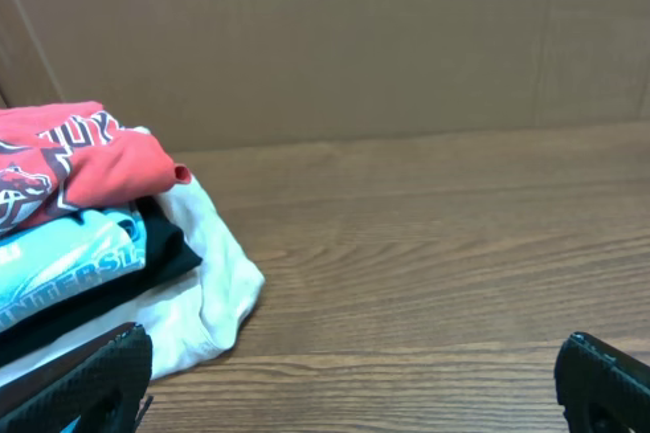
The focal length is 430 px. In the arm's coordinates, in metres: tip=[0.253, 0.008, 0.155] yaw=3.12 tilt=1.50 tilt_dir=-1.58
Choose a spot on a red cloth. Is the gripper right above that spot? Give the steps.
Red cloth: at (33, 163)
Where the gripper would land: below the image
Offset right in the image ≈ -0.199 m
Offset up in the image ≈ 0.166 m
Image right, in the arm's axes = (cos(yaw), sin(yaw)) = (cos(3.12), sin(3.12)) = (-1.000, 0.022)
Image up, in the arm's axes = (-sin(yaw), cos(yaw)) = (-0.022, -1.000)
Move = offset right · image right + offset up · image up = -0.199 · (-1.000, 0.022) + 0.166 · (-0.022, -1.000) = (0.195, -0.170) m
New position = tip + move = (0.253, 0.008) + (0.195, -0.170) = (0.448, -0.162) m
Length of the move = √(0.195² + (-0.170)²) = 0.259 m
Lined up (within 0.02 m)? 0.259 ≥ 0.02, so no
